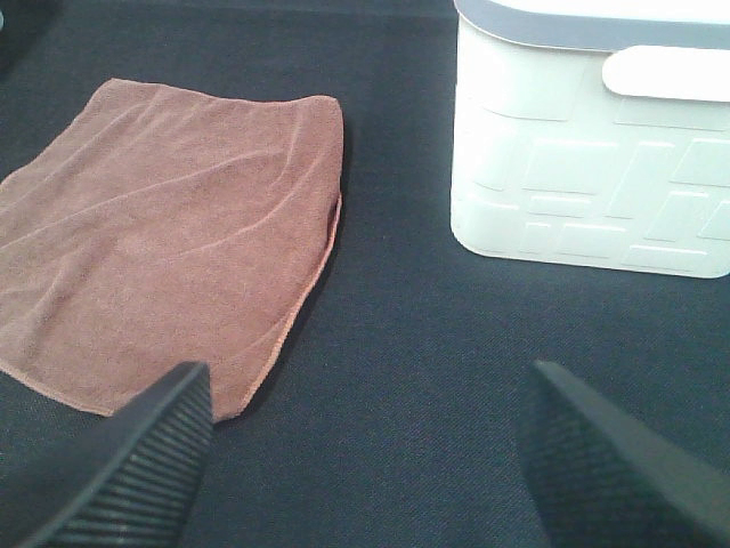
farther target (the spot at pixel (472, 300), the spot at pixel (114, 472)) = spot at pixel (472, 300)
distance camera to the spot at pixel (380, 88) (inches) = 22.8
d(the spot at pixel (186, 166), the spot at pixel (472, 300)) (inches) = 11.1
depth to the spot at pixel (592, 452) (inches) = 3.6
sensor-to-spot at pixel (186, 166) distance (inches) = 20.2
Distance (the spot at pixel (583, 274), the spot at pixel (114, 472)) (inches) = 16.0
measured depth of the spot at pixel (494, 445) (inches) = 13.8
